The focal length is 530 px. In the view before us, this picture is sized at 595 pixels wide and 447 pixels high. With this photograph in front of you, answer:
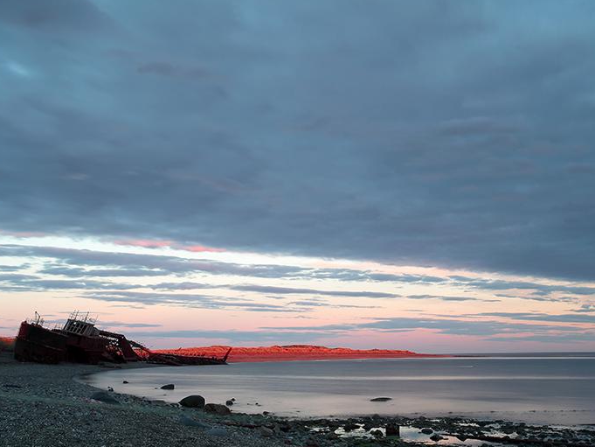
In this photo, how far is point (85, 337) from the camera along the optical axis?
76117 mm

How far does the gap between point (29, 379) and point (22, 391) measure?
1426 cm

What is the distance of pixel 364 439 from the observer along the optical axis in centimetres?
2698

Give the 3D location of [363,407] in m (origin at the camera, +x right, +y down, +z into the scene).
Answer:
(5.59, 15.44, 44.65)

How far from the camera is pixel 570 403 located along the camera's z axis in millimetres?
49071

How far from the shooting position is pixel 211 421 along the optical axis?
2781 centimetres

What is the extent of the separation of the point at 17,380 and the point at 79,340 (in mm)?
37760

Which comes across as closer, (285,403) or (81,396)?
(81,396)

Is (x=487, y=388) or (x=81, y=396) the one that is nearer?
(x=81, y=396)

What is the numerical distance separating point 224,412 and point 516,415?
21.8 m

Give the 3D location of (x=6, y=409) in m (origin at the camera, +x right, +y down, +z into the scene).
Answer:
(-10.65, 6.81, 19.44)

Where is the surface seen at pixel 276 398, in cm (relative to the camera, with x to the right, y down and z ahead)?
(-202, 1680, 5105)

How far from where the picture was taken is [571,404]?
4829cm

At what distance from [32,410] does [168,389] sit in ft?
113

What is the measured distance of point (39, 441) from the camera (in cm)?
1575

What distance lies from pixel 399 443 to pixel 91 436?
15.3 m

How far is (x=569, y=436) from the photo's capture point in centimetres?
2937

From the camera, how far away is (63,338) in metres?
71.9

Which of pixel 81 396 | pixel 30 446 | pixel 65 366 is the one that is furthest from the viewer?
pixel 65 366

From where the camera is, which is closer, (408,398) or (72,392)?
(72,392)

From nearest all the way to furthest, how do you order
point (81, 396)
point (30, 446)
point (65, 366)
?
1. point (30, 446)
2. point (81, 396)
3. point (65, 366)

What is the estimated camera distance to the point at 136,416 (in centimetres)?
2169

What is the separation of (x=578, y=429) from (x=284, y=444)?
2116 centimetres
